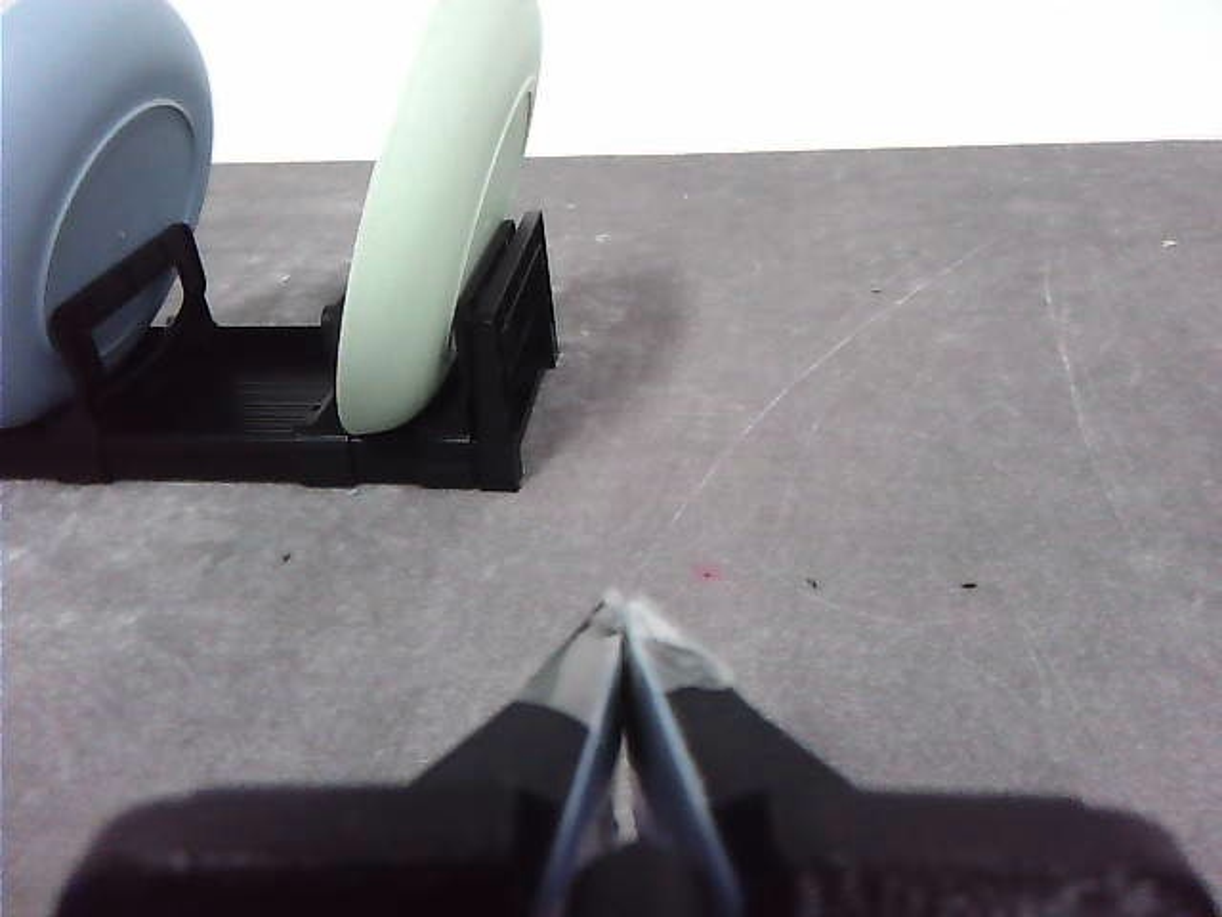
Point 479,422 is 1.2 in above the work surface.
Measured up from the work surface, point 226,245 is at 0.0 in.
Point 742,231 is 0.0 in above the work surface.
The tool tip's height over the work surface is 4.6 in.
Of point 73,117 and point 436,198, point 436,198 is lower.
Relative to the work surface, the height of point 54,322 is 2.9 in.
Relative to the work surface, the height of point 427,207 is 5.0 in.
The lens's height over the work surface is 8.5 in.
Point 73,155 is 5.4 in above the work surface.
